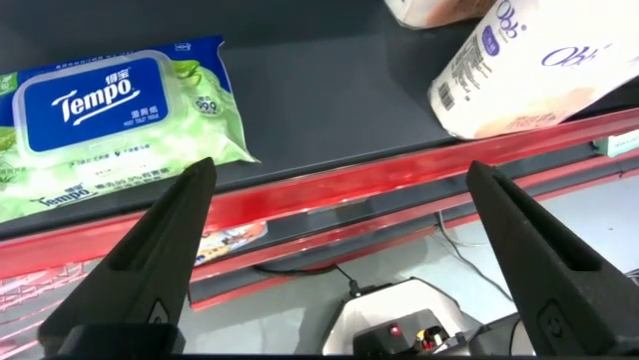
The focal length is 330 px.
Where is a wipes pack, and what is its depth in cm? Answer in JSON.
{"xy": [114, 118], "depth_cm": 23.9}
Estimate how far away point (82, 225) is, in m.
0.263
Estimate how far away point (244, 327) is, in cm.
105.0
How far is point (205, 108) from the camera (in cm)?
25.8
